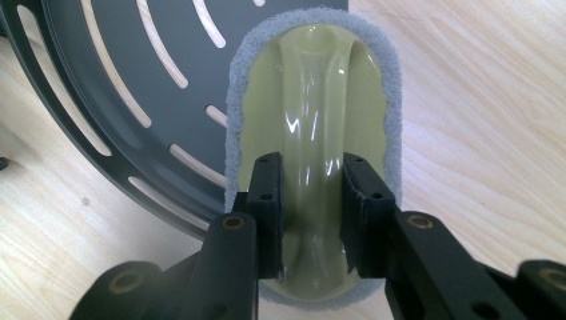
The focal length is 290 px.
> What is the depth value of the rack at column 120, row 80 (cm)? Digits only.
21.4
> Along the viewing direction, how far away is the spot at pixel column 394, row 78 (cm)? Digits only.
10.8
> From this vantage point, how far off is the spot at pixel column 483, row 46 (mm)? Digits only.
207
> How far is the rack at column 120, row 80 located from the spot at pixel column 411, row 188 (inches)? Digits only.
9.2
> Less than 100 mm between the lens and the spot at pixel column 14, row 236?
no
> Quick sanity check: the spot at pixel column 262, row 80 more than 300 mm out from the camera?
no
